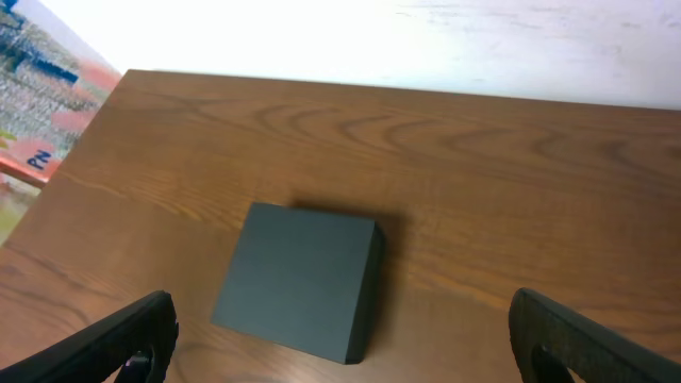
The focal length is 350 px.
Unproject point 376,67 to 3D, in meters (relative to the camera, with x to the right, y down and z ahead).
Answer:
(0.074, -0.233, 0.656)

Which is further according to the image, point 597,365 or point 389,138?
point 389,138

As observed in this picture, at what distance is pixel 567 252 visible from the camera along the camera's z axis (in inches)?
18.01

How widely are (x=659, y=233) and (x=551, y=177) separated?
0.139 meters

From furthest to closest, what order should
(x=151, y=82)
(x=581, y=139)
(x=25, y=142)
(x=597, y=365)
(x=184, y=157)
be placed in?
(x=25, y=142), (x=151, y=82), (x=184, y=157), (x=581, y=139), (x=597, y=365)

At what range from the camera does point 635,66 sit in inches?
18.72

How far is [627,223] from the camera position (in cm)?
45.2

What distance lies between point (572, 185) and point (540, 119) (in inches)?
4.87

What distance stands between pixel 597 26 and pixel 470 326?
0.427 meters

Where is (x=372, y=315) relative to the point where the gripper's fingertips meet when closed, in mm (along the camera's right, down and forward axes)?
(51, 144, 396)

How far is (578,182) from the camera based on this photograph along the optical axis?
0.494m

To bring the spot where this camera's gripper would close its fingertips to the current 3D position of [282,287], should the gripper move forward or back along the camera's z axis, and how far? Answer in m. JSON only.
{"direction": "forward", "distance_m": 0.371}

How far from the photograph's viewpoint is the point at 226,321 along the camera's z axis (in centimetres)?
46.9

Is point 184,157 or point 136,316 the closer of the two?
point 136,316

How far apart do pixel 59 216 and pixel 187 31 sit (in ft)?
1.703

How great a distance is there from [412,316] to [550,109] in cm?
39.9

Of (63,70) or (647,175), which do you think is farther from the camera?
(63,70)

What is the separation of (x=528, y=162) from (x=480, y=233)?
5.46 inches

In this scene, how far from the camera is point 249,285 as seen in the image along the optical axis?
48.2cm

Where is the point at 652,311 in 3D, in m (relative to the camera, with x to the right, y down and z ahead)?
(0.373, 0.143, 0.405)

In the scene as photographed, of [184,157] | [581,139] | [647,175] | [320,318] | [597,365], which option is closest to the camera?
[597,365]

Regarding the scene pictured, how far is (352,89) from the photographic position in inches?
27.57

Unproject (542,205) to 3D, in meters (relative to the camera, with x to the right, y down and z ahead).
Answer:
(0.295, 0.023, 0.494)

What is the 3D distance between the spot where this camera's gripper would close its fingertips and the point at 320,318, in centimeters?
36.3

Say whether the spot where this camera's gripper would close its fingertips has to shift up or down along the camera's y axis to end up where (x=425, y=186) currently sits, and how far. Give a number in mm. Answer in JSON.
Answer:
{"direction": "up", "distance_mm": 40}

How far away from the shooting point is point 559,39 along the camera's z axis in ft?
1.583

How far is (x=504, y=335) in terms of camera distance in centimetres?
43.7
